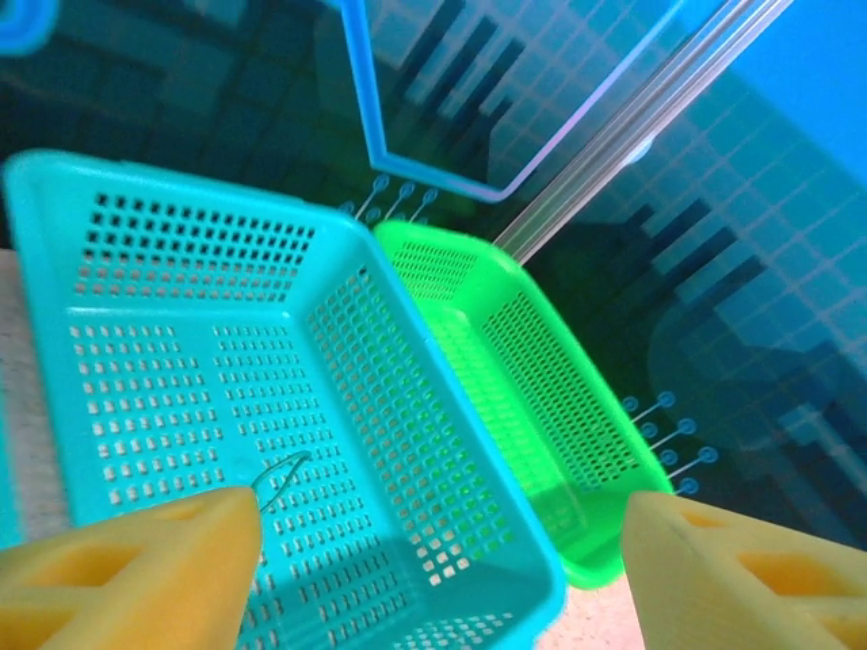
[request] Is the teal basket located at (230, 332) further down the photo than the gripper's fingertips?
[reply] No.
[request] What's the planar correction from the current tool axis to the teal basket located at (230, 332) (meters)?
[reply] Move the gripper 0.173 m left and 0.130 m down.
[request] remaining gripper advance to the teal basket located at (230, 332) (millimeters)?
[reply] Around 312 mm forward.
